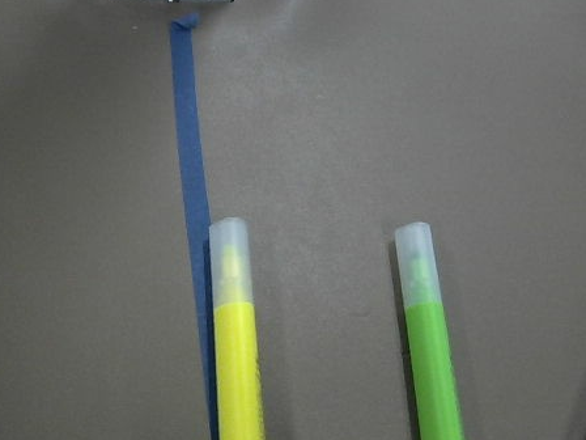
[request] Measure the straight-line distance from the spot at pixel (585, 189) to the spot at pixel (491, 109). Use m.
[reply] 0.060
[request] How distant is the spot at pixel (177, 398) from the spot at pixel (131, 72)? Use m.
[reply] 0.149
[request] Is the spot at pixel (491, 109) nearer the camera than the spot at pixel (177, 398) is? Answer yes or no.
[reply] no
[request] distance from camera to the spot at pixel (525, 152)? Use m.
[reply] 0.304
